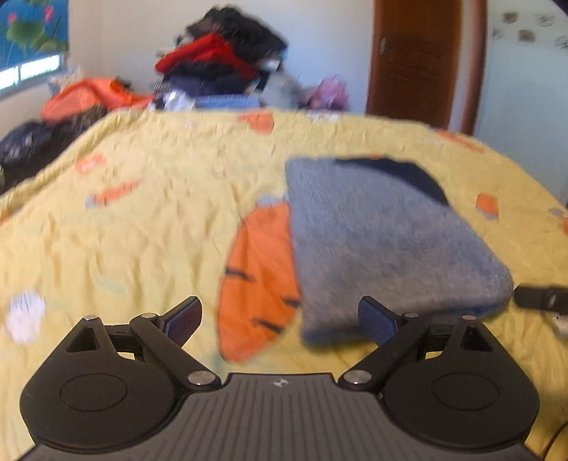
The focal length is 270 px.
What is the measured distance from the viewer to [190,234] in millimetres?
268

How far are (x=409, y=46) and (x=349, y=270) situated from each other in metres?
2.547

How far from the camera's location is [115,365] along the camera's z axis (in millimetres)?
57

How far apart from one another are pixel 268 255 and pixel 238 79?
5.282ft

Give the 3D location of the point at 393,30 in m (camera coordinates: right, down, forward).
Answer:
(0.994, -1.801, 1.637)

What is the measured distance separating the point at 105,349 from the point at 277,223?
0.231 meters

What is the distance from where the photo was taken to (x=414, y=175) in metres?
0.302

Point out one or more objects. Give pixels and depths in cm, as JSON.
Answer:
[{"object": "bed", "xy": [149, 199], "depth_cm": 31.8}, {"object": "sweater", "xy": [383, 241], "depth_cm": 21.8}]

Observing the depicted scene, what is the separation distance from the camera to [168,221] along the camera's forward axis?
0.283 metres

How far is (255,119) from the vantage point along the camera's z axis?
61.2 cm

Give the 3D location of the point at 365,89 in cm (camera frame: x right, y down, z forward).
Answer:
(77.4, -133.4, 207.0)

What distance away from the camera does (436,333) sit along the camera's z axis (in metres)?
0.081

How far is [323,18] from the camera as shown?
1680mm

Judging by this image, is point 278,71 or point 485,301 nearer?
point 485,301

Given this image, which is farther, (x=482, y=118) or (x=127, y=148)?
(x=482, y=118)

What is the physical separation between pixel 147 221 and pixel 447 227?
32.2 cm

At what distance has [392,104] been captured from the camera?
82.00 inches

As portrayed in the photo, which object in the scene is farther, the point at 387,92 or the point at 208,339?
the point at 387,92
